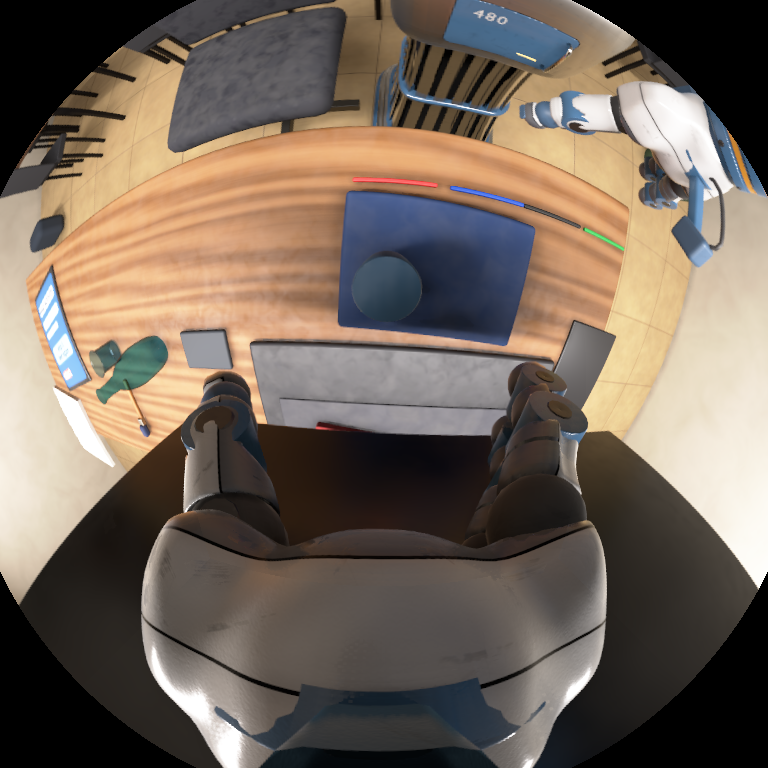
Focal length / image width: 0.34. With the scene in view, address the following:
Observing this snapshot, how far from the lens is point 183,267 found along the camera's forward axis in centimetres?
36.3

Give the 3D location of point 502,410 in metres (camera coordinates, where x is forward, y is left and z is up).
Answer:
(0.510, -0.254, -0.057)

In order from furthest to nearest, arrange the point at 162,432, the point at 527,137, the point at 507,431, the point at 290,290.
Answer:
1. the point at 527,137
2. the point at 162,432
3. the point at 290,290
4. the point at 507,431

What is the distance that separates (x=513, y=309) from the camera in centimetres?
38.3

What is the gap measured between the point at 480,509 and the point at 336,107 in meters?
1.27

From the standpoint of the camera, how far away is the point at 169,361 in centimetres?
47.5

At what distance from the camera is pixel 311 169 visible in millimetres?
294

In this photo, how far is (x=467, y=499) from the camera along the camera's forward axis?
0.597ft

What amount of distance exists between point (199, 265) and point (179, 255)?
0.198 feet

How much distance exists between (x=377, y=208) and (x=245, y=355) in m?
0.37

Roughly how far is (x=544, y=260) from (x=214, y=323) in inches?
25.20

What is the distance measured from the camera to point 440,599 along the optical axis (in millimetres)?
24

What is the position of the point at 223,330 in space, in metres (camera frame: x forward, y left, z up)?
(0.431, 0.315, 0.105)

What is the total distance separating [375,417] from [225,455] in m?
0.46

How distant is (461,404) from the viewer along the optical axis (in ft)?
1.67

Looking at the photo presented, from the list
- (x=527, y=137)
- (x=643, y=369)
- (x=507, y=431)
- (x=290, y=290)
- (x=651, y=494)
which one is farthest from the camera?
(x=643, y=369)

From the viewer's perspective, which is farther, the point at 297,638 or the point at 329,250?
the point at 329,250

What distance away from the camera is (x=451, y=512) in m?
0.17

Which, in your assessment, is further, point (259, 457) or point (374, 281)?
point (374, 281)

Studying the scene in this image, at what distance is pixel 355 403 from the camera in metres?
0.50

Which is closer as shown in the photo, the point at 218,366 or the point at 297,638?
the point at 297,638

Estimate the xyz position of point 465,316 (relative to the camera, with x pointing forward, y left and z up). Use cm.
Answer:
(39.3, -13.2, 10.9)

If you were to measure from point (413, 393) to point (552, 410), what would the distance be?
0.43 metres
